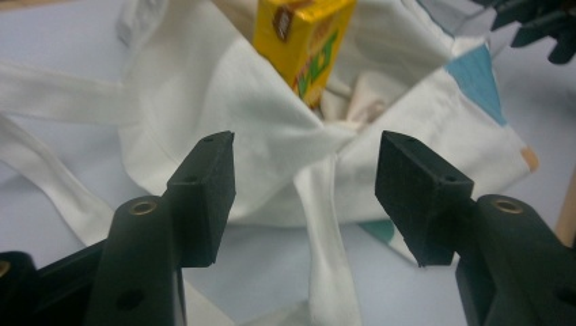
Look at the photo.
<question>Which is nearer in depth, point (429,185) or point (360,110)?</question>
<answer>Point (429,185) is nearer.</answer>
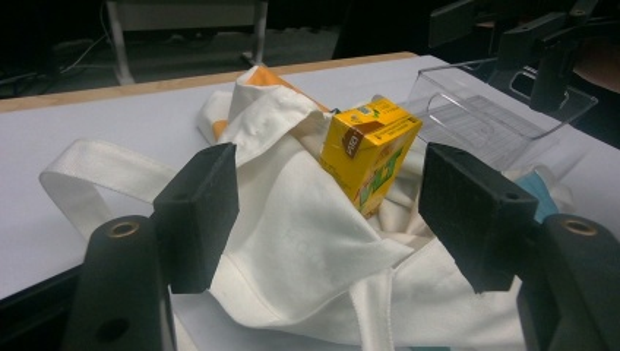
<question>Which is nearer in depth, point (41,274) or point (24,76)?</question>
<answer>Point (41,274) is nearer.</answer>
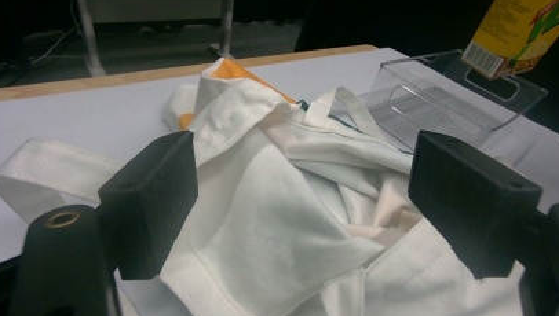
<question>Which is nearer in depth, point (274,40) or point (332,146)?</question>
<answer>Point (332,146) is nearer.</answer>
